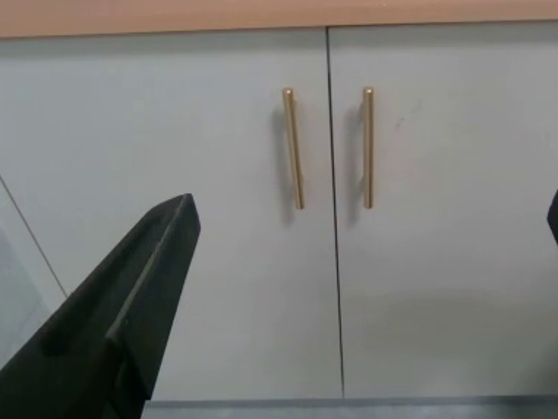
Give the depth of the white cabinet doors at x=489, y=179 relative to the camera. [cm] Estimated at 54.2 cm.
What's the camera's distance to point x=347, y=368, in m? 0.792 m, roughly.
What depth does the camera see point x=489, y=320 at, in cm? The camera is 68.9 cm from point x=489, y=320.
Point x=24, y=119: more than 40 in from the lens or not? Nope.
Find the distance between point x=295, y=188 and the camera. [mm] Point x=295, y=188 sits about 548 mm away.
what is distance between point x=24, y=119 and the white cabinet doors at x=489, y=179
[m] It's about 0.535 m.
